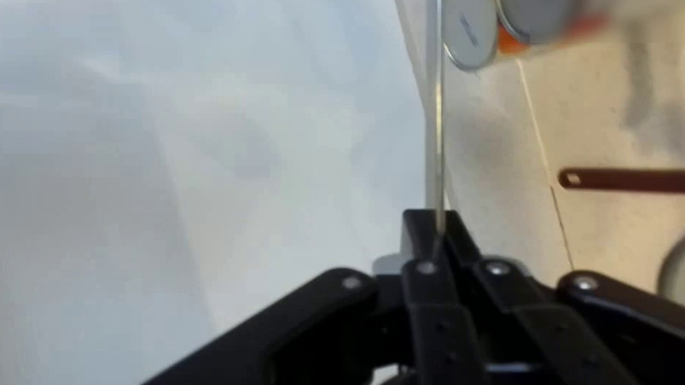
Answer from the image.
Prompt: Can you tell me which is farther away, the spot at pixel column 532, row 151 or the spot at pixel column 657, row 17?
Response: the spot at pixel column 532, row 151

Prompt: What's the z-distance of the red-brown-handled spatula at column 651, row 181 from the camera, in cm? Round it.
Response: 39cm

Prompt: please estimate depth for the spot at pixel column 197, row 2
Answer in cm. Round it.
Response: 49cm

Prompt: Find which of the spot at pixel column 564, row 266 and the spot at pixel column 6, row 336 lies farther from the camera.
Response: the spot at pixel column 564, row 266

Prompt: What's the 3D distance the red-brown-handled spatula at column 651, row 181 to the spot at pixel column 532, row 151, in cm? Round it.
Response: 12cm

